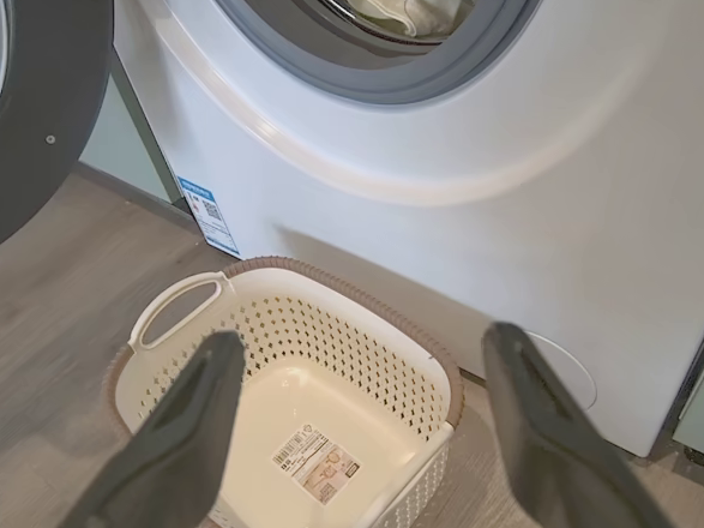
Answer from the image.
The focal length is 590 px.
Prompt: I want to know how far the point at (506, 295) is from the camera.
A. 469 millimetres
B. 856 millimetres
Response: A

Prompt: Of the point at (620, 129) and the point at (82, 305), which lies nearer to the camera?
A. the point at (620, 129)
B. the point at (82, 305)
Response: A

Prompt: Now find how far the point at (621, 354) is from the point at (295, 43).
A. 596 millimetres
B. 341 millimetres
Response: B

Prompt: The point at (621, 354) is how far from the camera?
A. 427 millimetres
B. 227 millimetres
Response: A

